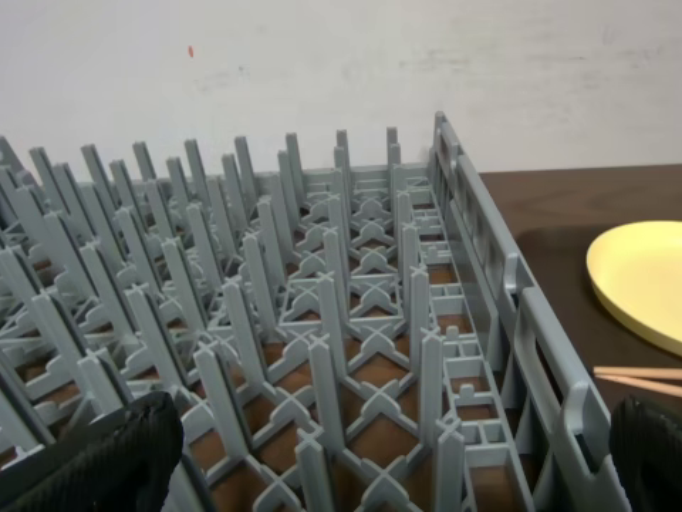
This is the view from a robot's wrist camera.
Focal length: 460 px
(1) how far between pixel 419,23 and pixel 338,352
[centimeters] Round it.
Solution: About 40 centimeters
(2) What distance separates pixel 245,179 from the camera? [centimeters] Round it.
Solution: About 52 centimeters
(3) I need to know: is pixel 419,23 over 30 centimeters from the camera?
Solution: Yes
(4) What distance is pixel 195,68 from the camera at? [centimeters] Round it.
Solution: About 56 centimeters
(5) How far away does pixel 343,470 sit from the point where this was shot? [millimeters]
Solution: About 252 millimeters
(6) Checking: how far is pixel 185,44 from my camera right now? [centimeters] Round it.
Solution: About 54 centimeters
